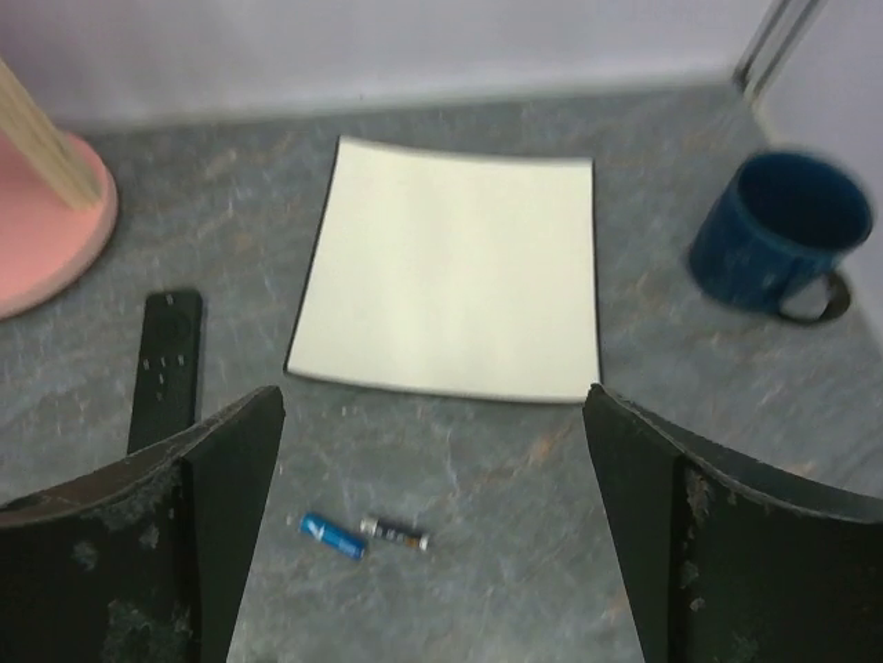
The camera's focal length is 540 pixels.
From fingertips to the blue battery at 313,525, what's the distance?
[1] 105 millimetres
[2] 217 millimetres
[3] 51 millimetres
[2] 217 millimetres
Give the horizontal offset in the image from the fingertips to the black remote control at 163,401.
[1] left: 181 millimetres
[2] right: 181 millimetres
[1] left: 181 millimetres
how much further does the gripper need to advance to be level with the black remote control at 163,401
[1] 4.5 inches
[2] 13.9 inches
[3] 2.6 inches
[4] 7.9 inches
[1] 4.5 inches
